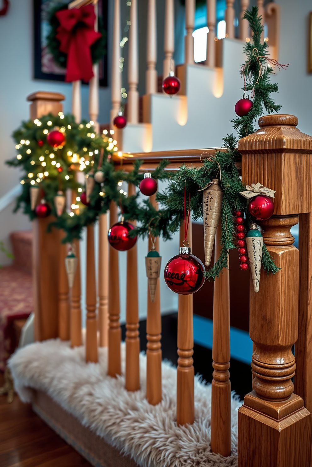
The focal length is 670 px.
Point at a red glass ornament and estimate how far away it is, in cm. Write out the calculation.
Location: (184, 272)
Edges: (184, 294), (185, 247)
Apparent size = √((185 - 184)² + (294 - 247)²) = 47 px
Actual size ≈ 9.3 cm
Distance from the camera = focal length · actual size / apparent size = 670 · 9.3 / 47 = 132.6 cm
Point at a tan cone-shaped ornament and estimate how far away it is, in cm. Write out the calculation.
Location: (210, 216)
Edges: (207, 265), (214, 178)
Apparent size = √((214 - 207)² + (265 - 178)²) = 87 px
Actual size ≈ 16.4 cm
Distance from the camera = focal length · actual size / apparent size = 670 · 16.4 / 87 = 126.3 cm
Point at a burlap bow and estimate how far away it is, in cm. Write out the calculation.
Location: (257, 191)
Edges: (239, 192), (274, 191)
Apparent size = √((274 - 239)² + (192 - 191)²) = 35 px
Actual size ≈ 6.3 cm
Distance from the camera = focal length · actual size / apparent size = 670 · 6.3 / 35 = 120.6 cm
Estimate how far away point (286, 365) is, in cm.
127.0
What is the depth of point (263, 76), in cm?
129.6
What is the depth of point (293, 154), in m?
1.227
